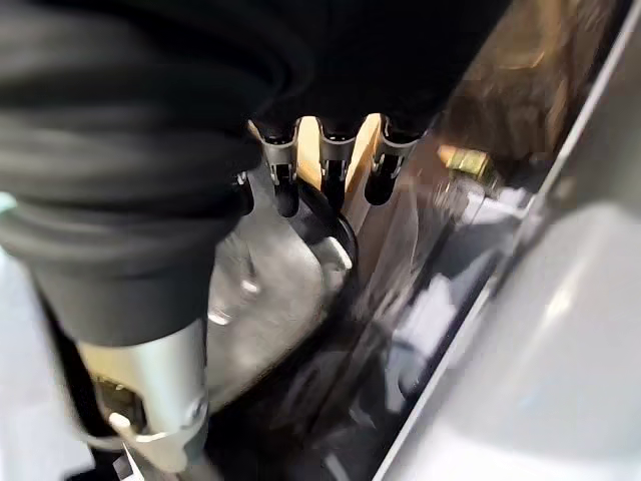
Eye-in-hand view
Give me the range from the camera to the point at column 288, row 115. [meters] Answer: Roughly 0.083 meters.
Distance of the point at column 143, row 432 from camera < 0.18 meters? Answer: Yes.
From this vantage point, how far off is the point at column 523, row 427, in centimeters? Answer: Roughly 12.8 centimeters.
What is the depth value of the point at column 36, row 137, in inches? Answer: Roughly 1.7 inches.
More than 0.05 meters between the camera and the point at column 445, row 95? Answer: Yes.
